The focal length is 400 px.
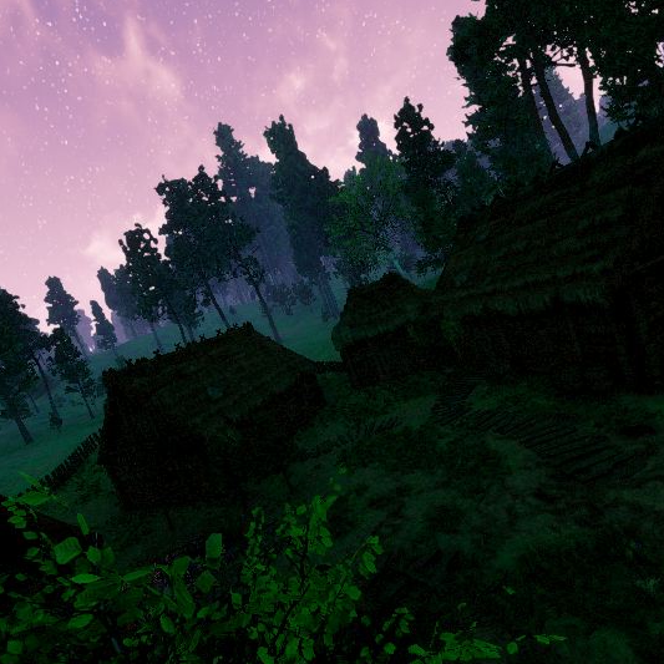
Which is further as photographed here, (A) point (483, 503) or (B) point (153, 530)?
(B) point (153, 530)

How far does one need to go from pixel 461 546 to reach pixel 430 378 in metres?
14.7

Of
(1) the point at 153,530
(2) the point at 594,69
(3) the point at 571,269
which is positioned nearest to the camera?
(3) the point at 571,269

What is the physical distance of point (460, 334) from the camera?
2215cm

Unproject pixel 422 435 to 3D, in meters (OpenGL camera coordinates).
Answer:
(3.53, -4.05, -15.42)

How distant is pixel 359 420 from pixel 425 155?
47377 mm

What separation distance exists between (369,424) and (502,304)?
28.9 feet

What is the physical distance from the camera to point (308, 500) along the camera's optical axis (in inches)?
587

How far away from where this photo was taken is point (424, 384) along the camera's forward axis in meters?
22.2

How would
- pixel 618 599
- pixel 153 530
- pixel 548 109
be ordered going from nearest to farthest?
1. pixel 618 599
2. pixel 153 530
3. pixel 548 109

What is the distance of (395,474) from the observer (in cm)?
1363

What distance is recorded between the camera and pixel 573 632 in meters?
5.93

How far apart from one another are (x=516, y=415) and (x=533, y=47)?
40.5 meters

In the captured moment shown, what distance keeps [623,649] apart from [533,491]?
14.9ft

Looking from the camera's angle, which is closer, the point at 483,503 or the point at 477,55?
the point at 483,503

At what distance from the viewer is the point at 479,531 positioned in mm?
9129

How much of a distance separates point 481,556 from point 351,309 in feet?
65.9

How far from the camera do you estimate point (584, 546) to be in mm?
7440

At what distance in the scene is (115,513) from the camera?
75.1 ft

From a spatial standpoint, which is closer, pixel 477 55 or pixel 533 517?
pixel 533 517

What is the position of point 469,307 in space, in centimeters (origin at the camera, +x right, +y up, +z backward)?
(669, 117, -1987)

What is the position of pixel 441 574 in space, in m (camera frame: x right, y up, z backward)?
(2.24, -4.96, -7.94)

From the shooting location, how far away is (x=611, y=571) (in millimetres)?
6686
